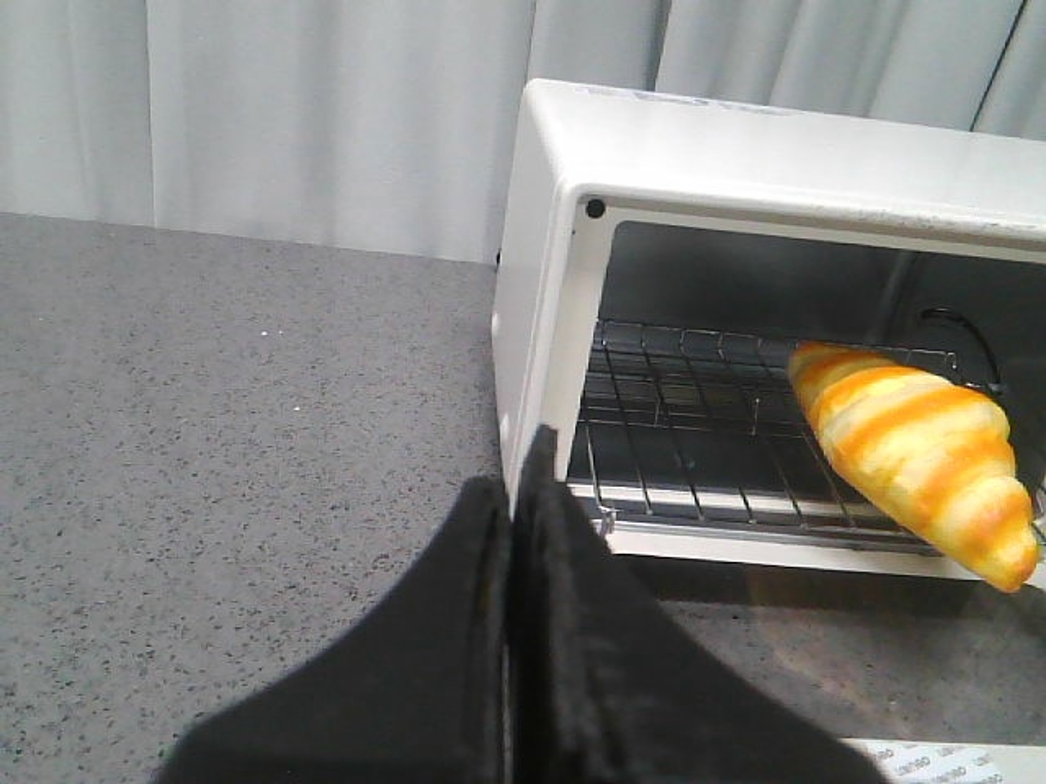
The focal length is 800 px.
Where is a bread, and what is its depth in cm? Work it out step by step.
Location: (916, 456)
Edges: (881, 512), (963, 386)
Size in the image = √((963 - 881)² + (512 - 386)²) = 150 px
Physical size ≈ 6.9 cm
Distance = focal length × physical size / size in the image = 800 × 6.9 / 150 = 36.8 cm
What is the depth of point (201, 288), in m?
0.628
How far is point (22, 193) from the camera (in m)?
0.693
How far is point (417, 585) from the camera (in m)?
0.087
